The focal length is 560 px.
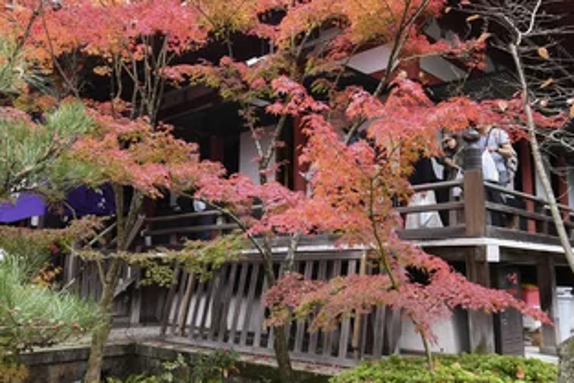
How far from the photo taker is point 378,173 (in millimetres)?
4348

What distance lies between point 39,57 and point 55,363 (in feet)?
13.5

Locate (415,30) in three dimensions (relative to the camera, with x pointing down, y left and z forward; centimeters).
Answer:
(-192, -153, 656)

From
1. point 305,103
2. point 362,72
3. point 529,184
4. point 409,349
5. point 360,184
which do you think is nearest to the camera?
point 360,184

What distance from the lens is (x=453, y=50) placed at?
6.66 meters

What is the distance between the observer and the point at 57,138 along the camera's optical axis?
11.9ft

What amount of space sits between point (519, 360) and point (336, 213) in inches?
77.6

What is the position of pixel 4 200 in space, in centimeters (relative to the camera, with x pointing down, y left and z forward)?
(6, 194, 396)

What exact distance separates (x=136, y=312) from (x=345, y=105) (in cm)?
640

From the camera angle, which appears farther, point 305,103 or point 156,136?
point 156,136

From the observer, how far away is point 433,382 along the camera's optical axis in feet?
13.9

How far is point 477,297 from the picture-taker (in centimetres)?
463

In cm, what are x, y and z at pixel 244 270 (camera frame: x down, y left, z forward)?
(108, 57, 784)

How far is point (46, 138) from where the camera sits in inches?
141

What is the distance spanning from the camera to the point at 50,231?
247 inches

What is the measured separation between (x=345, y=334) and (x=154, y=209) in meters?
6.75

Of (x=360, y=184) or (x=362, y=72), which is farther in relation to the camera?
(x=362, y=72)

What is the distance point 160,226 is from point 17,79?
813cm

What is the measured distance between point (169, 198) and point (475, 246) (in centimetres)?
753

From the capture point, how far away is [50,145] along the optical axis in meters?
3.63

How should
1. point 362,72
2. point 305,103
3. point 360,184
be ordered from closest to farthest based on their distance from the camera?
point 360,184, point 305,103, point 362,72

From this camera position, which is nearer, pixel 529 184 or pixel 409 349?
pixel 409 349

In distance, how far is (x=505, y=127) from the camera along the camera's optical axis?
548 centimetres
